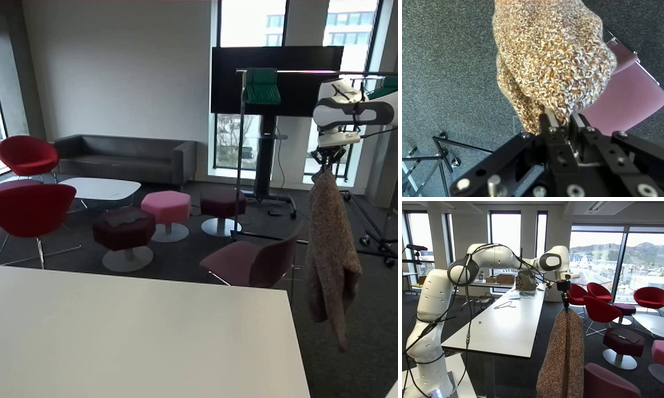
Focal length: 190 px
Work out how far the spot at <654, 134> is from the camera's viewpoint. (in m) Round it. ~1.6 meters
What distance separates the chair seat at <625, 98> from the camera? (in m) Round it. ~0.9 meters
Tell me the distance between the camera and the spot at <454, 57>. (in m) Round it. ~1.4 meters
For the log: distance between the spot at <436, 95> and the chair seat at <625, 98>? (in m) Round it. ~1.5 meters
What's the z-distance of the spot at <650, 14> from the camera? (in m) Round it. ~1.1 meters
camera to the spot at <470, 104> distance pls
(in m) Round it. ~1.6 meters
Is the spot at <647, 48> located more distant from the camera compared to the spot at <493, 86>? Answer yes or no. no
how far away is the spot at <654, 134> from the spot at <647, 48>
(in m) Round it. ~0.7 meters
